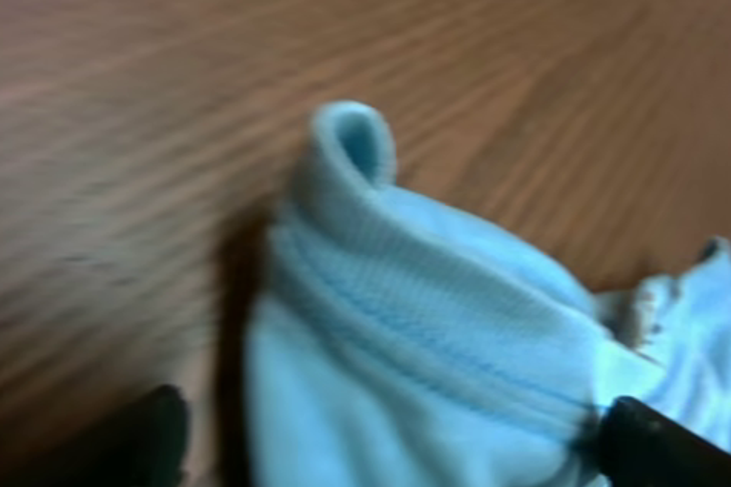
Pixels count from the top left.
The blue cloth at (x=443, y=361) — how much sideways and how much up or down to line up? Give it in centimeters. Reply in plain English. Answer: Move the gripper 1.0 centimeters to the right and 0.9 centimeters up.
